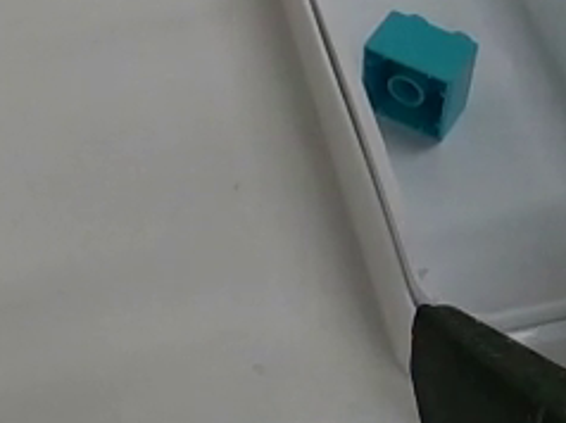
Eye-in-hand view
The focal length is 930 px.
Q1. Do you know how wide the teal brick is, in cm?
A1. roughly 3.6 cm

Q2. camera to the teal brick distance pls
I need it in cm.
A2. roughly 29.5 cm

